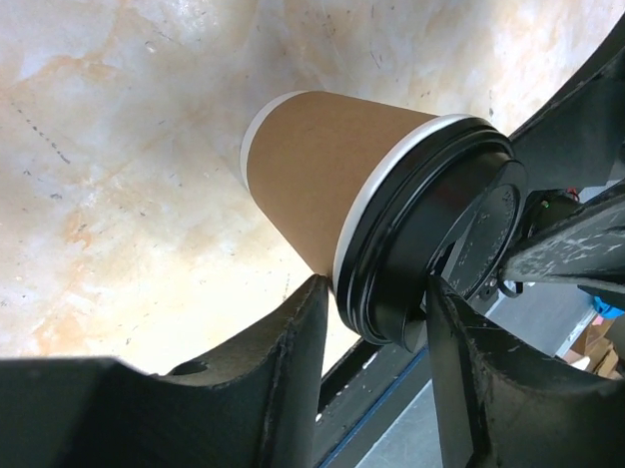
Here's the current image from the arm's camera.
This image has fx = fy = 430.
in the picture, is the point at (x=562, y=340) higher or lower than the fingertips lower
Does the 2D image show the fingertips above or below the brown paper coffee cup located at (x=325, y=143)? below
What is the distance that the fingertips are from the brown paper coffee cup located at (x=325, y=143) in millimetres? 53 millimeters
